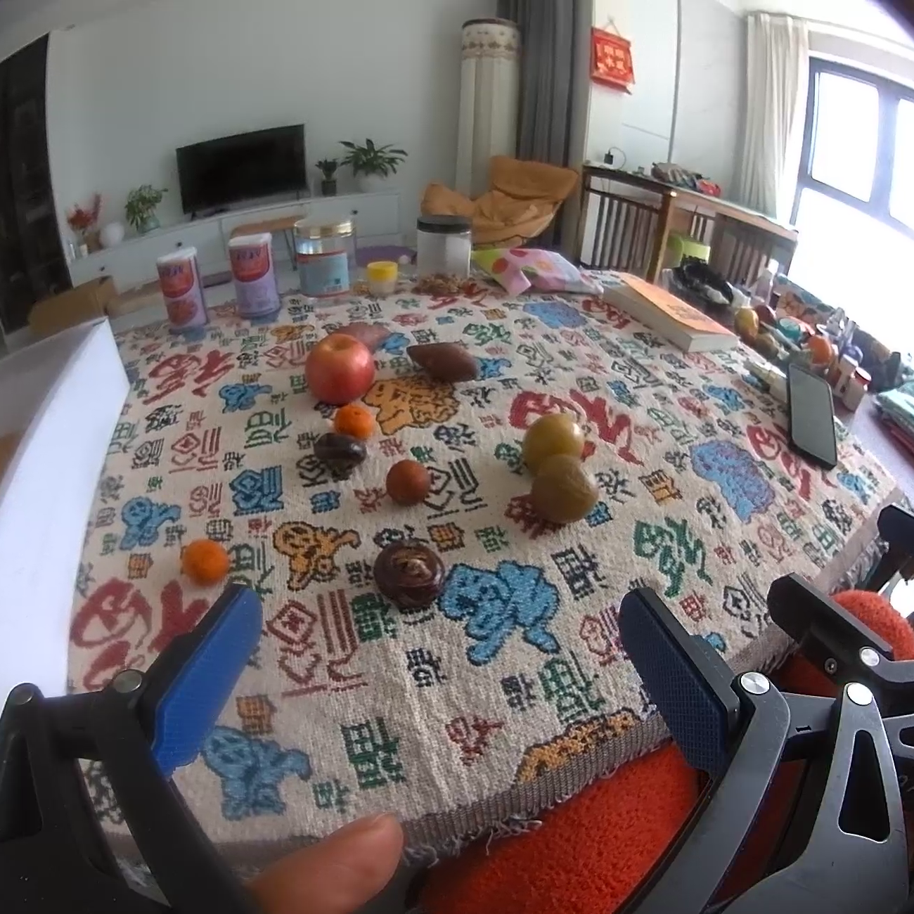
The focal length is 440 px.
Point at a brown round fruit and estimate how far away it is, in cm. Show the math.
Position in the image: (409, 480)
Opposite edges: (407, 460), (407, 505)
Apparent size = 505 - 460 = 45 px
Physical size ≈ 3.1 cm
Depth = focal length × physical size / apparent size = 440 × 3.1 / 45 = 30.3 cm
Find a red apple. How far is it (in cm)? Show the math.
Position in the image: (339, 363)
Opposite edges: (313, 395), (364, 345)
Apparent size = √((364 - 313)² + (395 - 345)²) = 71 px
Physical size ≈ 6.5 cm
Depth = focal length × physical size / apparent size = 440 × 6.5 / 71 = 40.3 cm
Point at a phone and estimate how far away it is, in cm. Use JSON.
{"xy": [808, 391], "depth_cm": 40.6}
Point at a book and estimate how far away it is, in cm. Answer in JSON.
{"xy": [640, 299], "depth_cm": 59.3}
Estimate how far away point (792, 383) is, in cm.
41.6
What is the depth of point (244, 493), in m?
0.31
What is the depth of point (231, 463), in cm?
33.9
